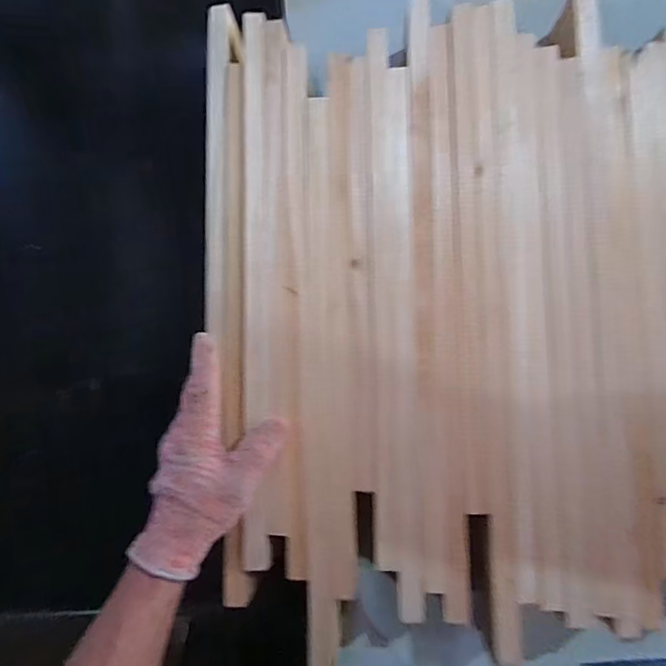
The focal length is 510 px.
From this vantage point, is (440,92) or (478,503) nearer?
(478,503)

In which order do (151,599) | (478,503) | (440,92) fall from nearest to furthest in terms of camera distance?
(151,599), (478,503), (440,92)

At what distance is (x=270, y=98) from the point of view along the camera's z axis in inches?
18.64

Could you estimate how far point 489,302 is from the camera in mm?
435

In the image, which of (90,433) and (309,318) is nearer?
(309,318)

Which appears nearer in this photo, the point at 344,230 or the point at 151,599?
the point at 151,599

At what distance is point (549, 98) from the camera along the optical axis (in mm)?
455

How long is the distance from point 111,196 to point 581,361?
0.517 metres

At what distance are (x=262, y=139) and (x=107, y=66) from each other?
278 millimetres

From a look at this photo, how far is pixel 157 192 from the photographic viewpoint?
0.580 metres

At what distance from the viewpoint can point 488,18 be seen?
0.467 m

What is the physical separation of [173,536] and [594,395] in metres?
0.357

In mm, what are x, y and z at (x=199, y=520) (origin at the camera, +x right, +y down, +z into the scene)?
(-105, 147, 397)

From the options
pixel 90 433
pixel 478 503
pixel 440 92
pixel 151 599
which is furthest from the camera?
pixel 90 433

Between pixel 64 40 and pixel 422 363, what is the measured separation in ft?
1.927

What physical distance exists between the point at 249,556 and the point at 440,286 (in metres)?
0.282

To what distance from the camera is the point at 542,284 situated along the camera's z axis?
1.431 feet

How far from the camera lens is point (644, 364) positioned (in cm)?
41.2

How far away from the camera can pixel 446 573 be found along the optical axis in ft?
1.356

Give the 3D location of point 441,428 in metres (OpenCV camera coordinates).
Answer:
(0.092, 0.081, 0.430)

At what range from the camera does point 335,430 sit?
0.434 meters

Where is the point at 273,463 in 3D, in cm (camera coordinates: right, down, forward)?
(-5.1, 11.1, 42.8)

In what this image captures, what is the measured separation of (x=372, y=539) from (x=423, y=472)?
0.233 feet
